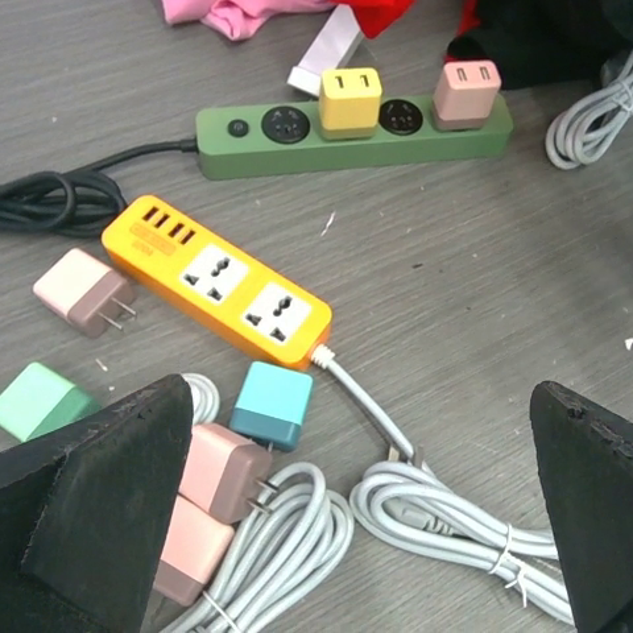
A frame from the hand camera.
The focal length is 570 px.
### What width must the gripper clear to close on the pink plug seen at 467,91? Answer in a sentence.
The pink plug seen at 467,91 is roughly 4cm across.

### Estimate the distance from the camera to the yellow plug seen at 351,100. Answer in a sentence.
Measured from the camera, the yellow plug seen at 351,100 is 39cm away.

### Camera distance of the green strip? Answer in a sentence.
The z-distance from the camera to the green strip is 44cm.

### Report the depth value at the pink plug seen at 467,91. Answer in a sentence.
The depth of the pink plug seen at 467,91 is 41cm.

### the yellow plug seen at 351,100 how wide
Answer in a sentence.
For the yellow plug seen at 351,100, the width is 4cm.

